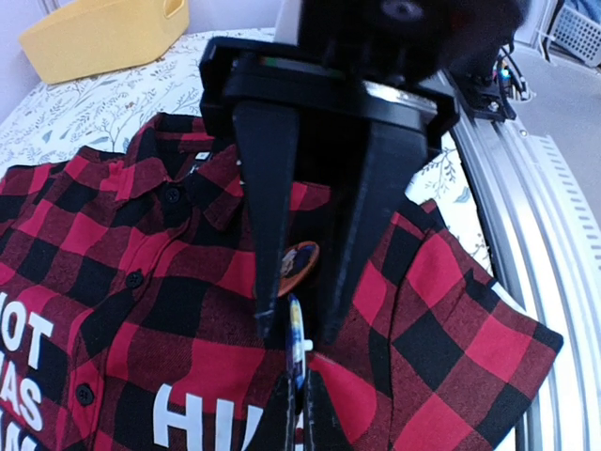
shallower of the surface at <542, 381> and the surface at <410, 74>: the surface at <410, 74>
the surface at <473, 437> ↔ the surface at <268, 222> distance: 16.0 centimetres
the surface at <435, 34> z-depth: 5.1 centimetres
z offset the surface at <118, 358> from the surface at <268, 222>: 5.0 centimetres
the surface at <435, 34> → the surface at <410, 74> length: 2.2 centimetres
